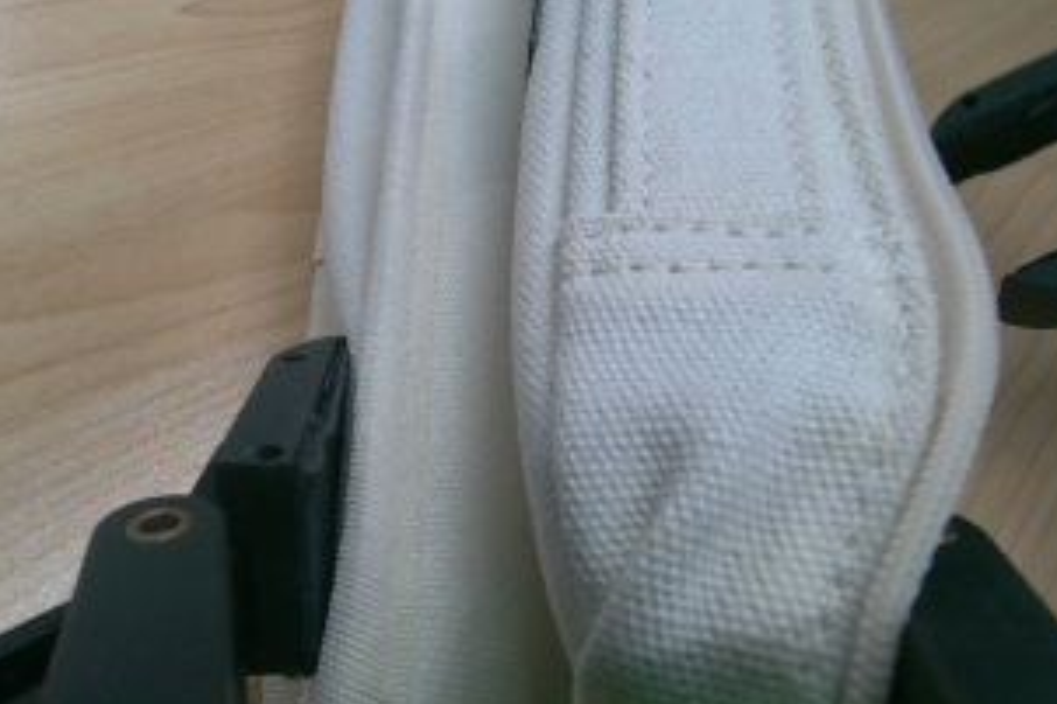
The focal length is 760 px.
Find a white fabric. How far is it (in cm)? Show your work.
Pixel: (754, 323)
Edges: (523, 413), (981, 413)
Span in pixels = 981 - 523 = 458 px
True span: about 4.2 cm
Distance from the camera = focal length * true span / span in pixels = 760 * 4.2 / 458 = 7.0 cm
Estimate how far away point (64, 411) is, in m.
0.122
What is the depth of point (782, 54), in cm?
9.0
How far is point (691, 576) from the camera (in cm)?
6.6
